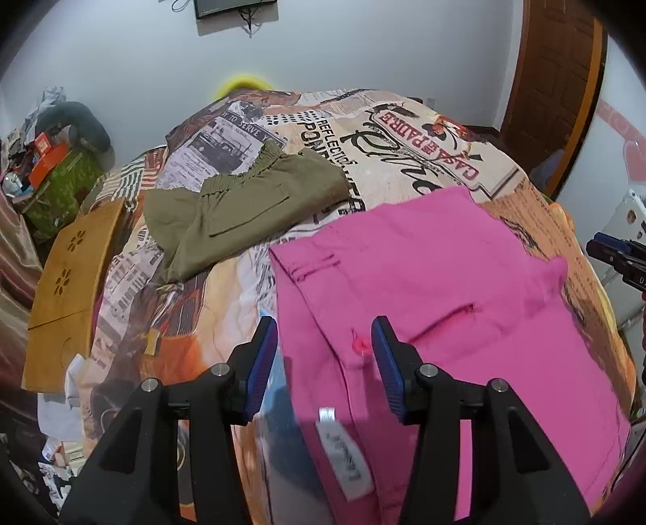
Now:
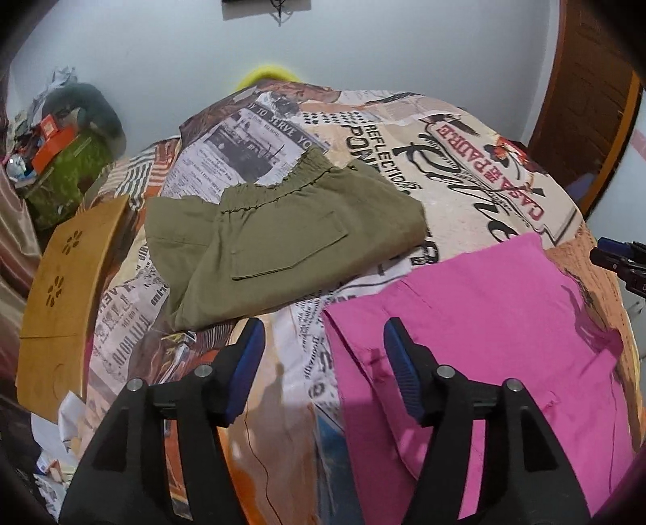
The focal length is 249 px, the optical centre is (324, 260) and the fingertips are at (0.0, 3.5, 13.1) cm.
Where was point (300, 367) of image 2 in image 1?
[253, 286]
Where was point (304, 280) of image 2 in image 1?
[257, 228]
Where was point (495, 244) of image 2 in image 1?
[418, 197]
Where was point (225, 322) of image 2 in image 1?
[205, 269]
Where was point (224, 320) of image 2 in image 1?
[204, 267]
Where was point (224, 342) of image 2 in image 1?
[204, 283]
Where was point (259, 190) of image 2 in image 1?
[230, 177]
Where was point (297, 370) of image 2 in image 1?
[251, 289]
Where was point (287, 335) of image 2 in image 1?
[246, 268]
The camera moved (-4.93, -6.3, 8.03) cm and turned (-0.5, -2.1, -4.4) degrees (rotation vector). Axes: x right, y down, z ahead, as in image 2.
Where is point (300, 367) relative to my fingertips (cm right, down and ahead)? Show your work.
In image 1: (253, 286)
Lens distortion: too large to triangulate
Depth by eye: about 18.3 cm
Right of the camera: about -1.9 cm
Down from the camera: about 8.5 cm
From the fingertips = (right, down, depth) - fingertips = (-1.9, 8.5, 18.3) - (0.0, 3.5, 13.1) = (-1.9, 5.0, 5.2) cm
Between the fingers? no
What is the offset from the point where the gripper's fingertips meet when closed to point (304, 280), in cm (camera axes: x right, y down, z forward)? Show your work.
In image 1: (257, 228)
Lens distortion: small
Without the rotation = (257, 228) rotated by (0.5, 2.1, 4.4) degrees = (269, 221)
Shift in y = 221 - 280 = -59 px
Pixels from centre = 221 - 260 = -39 px
Depth = (focal length * move down - pixels from centre * move ahead) / shift = (249 * (-6.3) - (-39) * 8.03) / (-59) = (-1568.7 - (-313.17)) / (-59) = -1255.53 / (-59) = 21.3 cm
Right of the camera = (x - centre x) * depth / focal length = (304 - 324) * 21.3 / 249 = -1.7 cm
Down from the camera = (y - centre y) * depth / focal length = (280 - 260) * 21.3 / 249 = 1.7 cm
From the fingertips = (right, down, depth) - fingertips = (-1.7, 1.7, 21.3) - (0.0, 3.5, 13.1) = (-1.7, -1.8, 8.2) cm
Between the fingers? no
